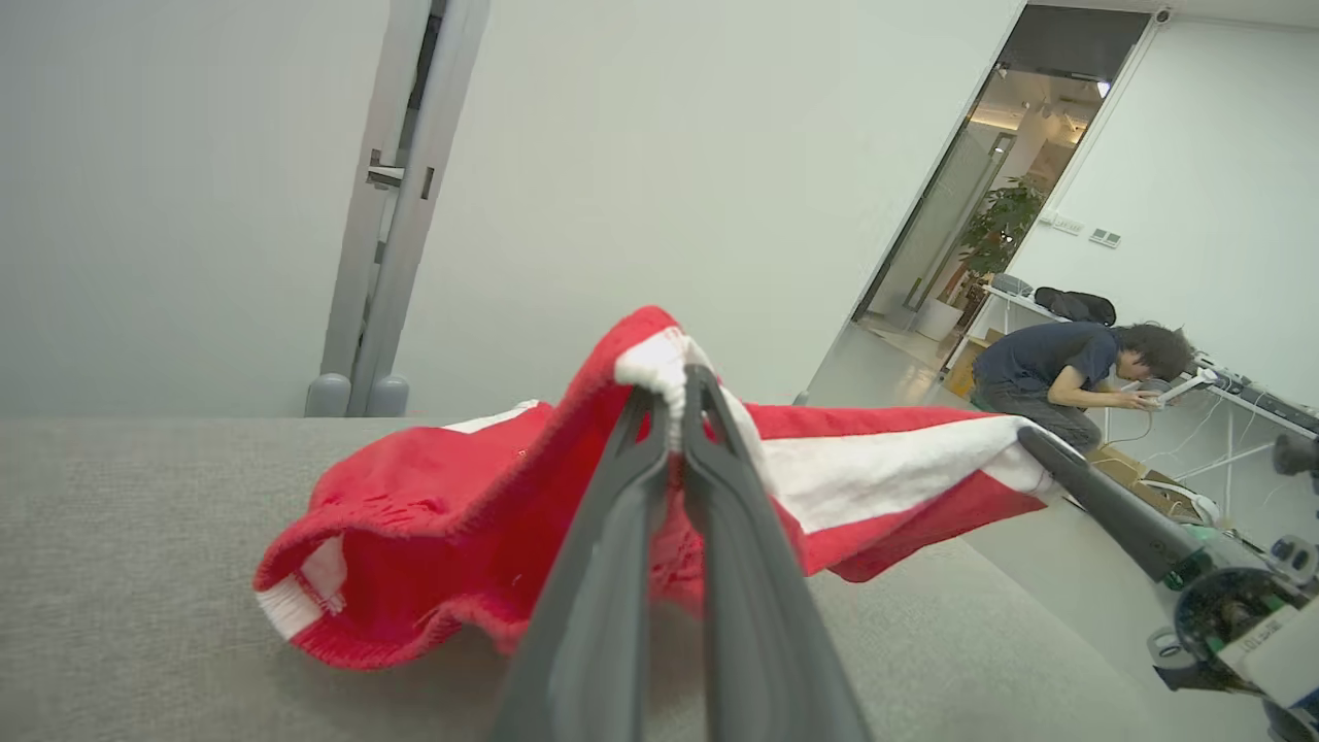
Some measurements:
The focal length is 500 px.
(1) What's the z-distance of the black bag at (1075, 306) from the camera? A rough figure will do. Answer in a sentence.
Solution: Its depth is about 3079mm.
